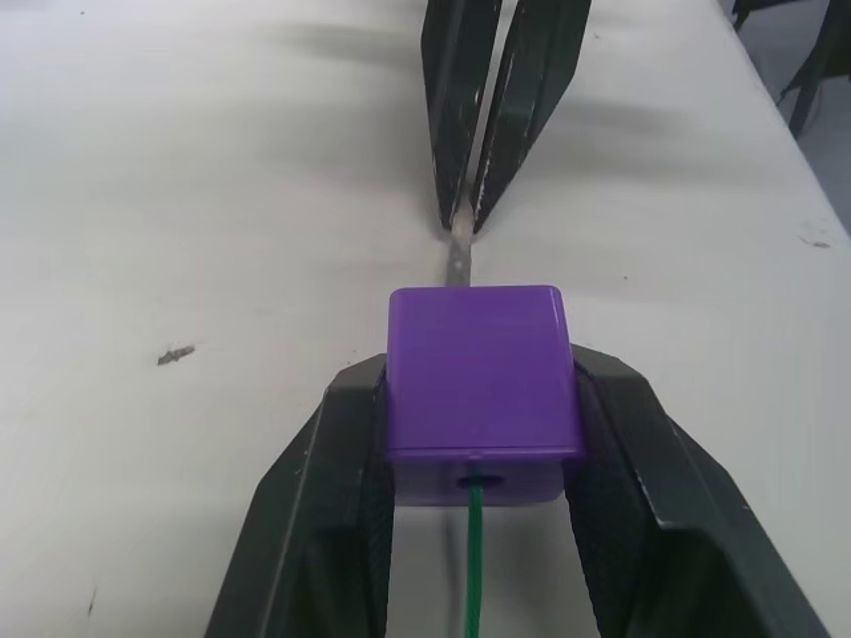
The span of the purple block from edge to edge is 2.8 cm.
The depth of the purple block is 7.9 cm.
